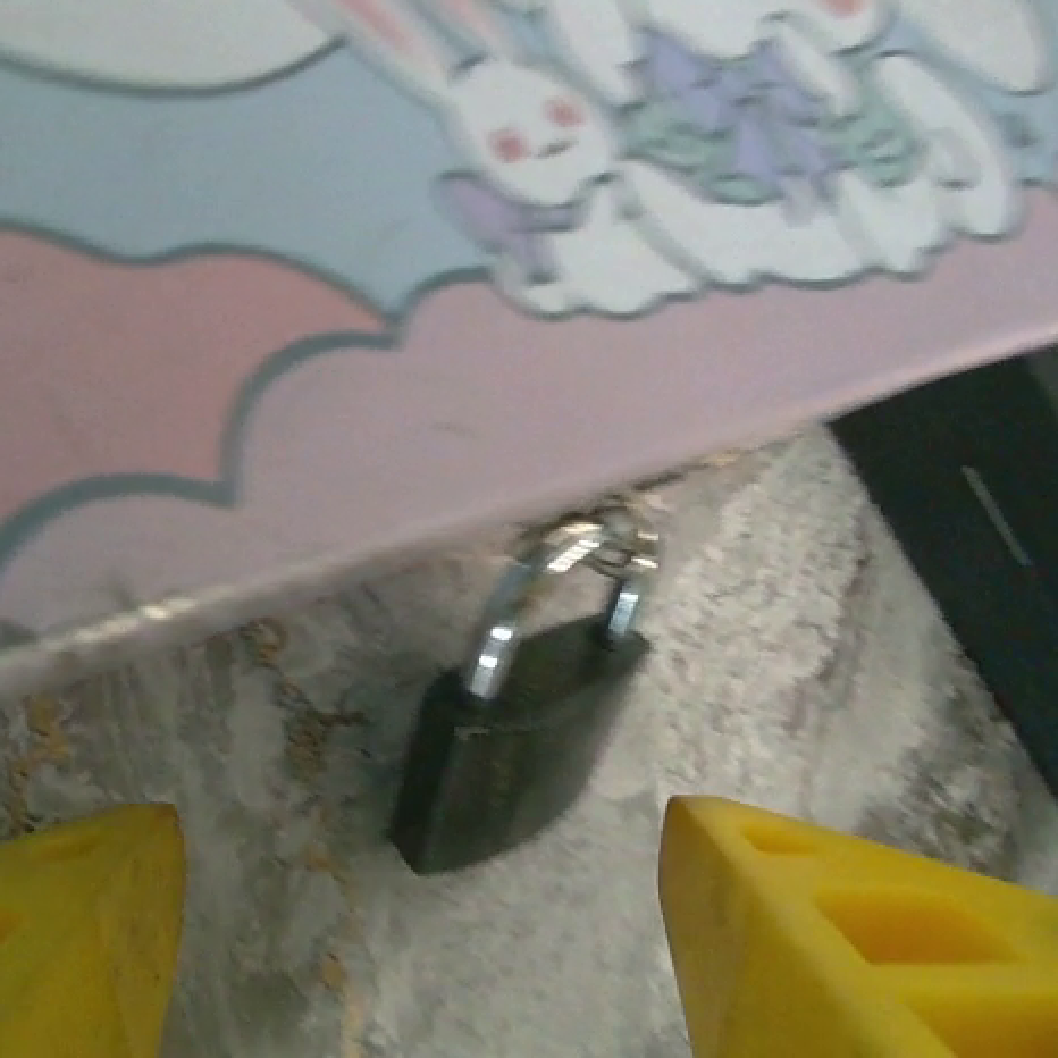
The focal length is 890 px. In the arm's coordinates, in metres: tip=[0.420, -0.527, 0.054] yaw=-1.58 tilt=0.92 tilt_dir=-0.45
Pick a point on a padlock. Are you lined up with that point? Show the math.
Padlock: at (514, 727)
Where the gripper would land if lowered straight down: (320, 848)
Gap right in the image ≈ 0.012 m
Gap up in the image ≈ 0.013 m
Image right, in the arm's axes = (cos(yaw), sin(yaw)) = (cos(-1.58), sin(-1.58)) = (-0.009, -1.000)
Image up, in the arm's axes = (-sin(yaw), cos(yaw)) = (1.000, -0.009)
Move = gap right · image right + gap up · image up = 0.012 · (-0.009, -1.000) + 0.013 · (1.000, -0.009) = (0.013, -0.012) m
Target = tip + move = (0.420, -0.527) + (0.013, -0.012) = (0.433, -0.539) m
Length of the move = √(0.013² + (-0.012)²) = 0.018 m
Lined up (within 0.02 m)? 0.018 < 0.02, so yes
